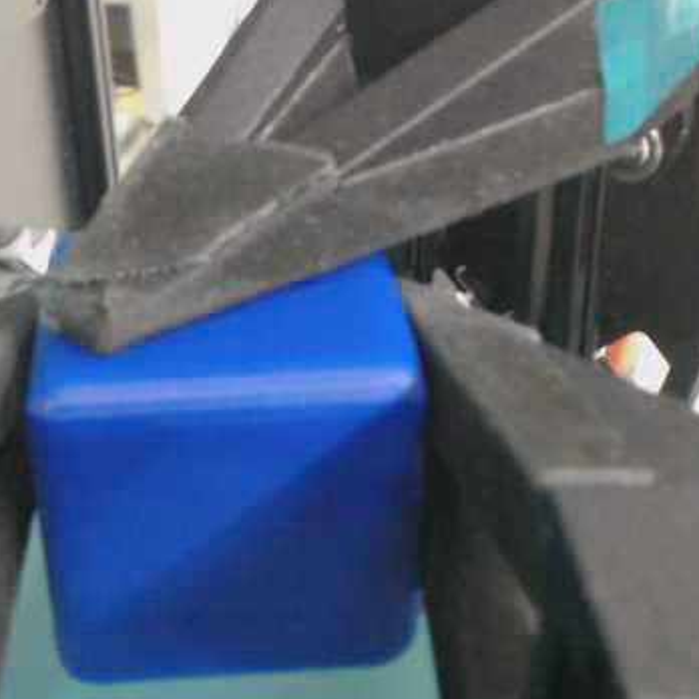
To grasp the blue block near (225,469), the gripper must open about 1.4 inches.
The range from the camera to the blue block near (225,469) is 4.9 inches.
